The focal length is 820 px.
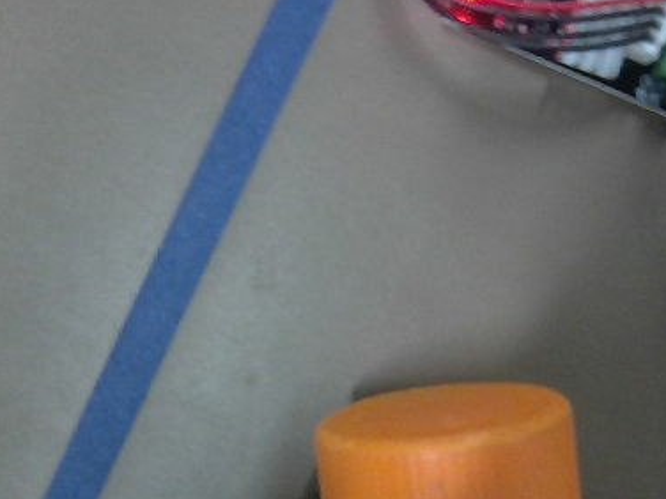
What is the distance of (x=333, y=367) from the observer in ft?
0.55

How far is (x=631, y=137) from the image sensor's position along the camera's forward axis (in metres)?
0.16

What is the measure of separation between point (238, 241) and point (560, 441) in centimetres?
7.5

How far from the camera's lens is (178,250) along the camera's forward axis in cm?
16.9

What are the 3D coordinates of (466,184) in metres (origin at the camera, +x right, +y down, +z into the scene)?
(0.027, -0.013, 0.165)

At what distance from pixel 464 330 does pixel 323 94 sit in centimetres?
5.5

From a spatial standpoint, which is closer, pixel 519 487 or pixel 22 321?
pixel 519 487

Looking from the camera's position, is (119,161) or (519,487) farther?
(119,161)

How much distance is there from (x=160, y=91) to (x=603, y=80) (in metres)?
0.09

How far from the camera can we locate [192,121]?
0.17m

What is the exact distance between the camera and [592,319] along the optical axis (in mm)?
164

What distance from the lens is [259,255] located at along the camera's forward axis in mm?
168

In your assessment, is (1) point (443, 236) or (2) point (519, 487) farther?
(1) point (443, 236)

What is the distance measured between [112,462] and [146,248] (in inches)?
1.77

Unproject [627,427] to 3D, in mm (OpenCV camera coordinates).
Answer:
(61, 37, 165)

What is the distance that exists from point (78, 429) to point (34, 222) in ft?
0.14

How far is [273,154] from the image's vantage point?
0.17 meters

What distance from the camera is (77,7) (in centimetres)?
16.9

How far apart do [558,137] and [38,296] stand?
0.11 metres

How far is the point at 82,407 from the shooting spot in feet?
0.56

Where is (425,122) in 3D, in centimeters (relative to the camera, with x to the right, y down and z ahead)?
(1.9, -2.5, 16.5)
